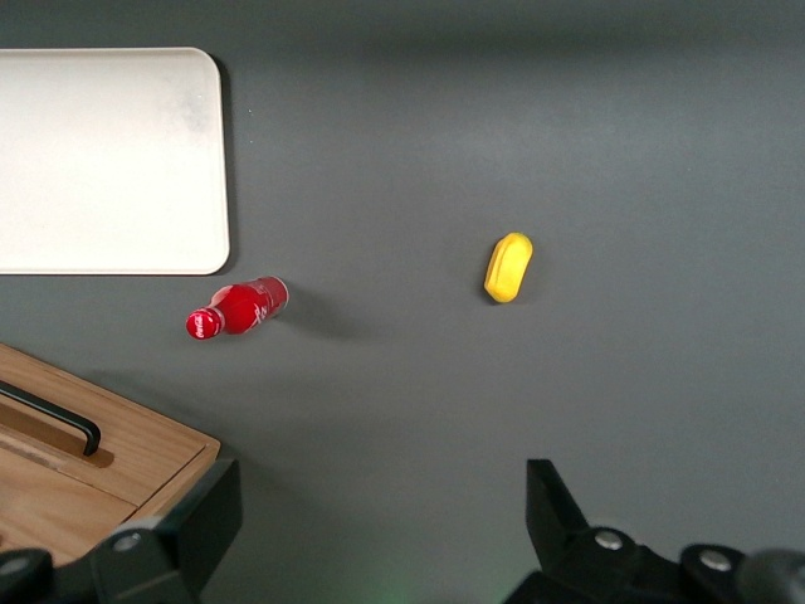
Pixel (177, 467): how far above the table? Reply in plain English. It's 91 millimetres up.
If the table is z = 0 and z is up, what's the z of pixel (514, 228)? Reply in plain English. It's 0 millimetres up.
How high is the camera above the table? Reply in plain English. The camera is at 602 millimetres.
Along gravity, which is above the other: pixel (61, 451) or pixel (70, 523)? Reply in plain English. Pixel (70, 523) is higher.
